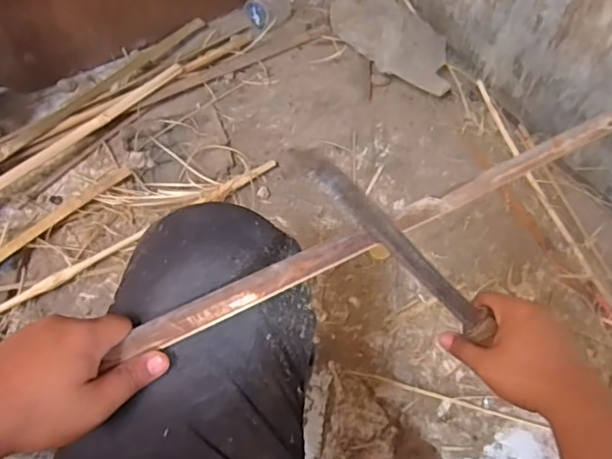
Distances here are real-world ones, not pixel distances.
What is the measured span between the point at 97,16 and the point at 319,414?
0.833m

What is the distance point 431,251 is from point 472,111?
0.345 meters

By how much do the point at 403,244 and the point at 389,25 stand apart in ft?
2.577

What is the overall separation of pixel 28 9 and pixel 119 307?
748 millimetres

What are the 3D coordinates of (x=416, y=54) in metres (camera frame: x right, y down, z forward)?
(0.223, -0.354, 1.097)

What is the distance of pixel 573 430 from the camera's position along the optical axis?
37.4 cm

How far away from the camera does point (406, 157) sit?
1.043 metres

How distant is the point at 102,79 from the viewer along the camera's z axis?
1085 millimetres

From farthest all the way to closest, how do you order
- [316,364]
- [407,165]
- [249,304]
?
[407,165]
[316,364]
[249,304]

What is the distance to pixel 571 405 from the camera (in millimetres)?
382

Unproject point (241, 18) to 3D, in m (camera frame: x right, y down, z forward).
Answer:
(-0.142, -0.466, 1.207)

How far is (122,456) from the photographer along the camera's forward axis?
391 mm

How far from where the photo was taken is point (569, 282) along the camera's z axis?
0.919 metres

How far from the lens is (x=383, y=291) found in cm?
90.2

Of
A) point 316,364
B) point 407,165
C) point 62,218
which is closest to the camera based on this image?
point 316,364

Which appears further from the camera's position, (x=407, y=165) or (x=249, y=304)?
(x=407, y=165)

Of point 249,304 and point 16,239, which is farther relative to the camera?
point 16,239

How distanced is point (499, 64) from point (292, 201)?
501 millimetres

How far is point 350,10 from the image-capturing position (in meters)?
1.194

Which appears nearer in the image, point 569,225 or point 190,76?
point 569,225

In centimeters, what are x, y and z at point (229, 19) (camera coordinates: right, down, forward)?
(-16.9, -46.4, 120.7)

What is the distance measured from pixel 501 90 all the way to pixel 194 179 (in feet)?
2.089

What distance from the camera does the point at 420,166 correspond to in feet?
3.405
